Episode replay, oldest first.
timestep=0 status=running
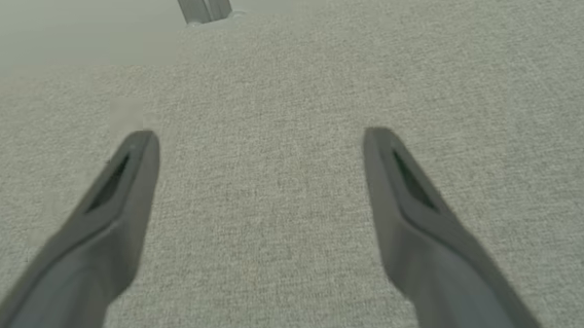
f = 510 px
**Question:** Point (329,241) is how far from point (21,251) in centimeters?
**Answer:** 17 centimetres

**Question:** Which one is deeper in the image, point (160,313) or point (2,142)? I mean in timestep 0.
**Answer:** point (2,142)

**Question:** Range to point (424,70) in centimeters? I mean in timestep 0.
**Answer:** 31 centimetres

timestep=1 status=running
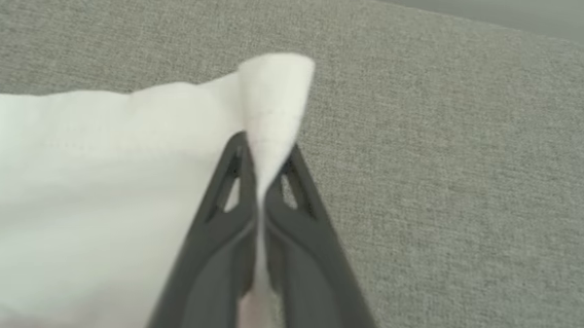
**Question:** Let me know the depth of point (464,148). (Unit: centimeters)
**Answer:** 21 centimetres

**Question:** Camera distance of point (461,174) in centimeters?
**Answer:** 20 centimetres

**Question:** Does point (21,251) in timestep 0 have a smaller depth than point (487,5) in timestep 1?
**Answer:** yes

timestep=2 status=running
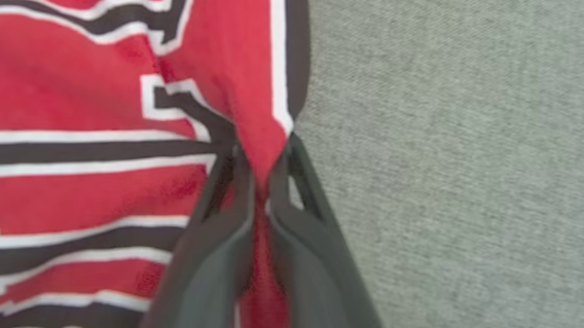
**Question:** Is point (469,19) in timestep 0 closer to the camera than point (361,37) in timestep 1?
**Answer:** no

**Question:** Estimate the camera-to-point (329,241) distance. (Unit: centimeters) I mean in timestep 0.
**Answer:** 23 centimetres

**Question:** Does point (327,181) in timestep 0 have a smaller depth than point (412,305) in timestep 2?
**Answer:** no

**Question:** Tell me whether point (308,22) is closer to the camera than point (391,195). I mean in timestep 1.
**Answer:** no

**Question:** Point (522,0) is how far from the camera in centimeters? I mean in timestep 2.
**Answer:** 17 centimetres

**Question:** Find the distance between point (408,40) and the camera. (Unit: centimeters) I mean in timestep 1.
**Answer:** 23 centimetres

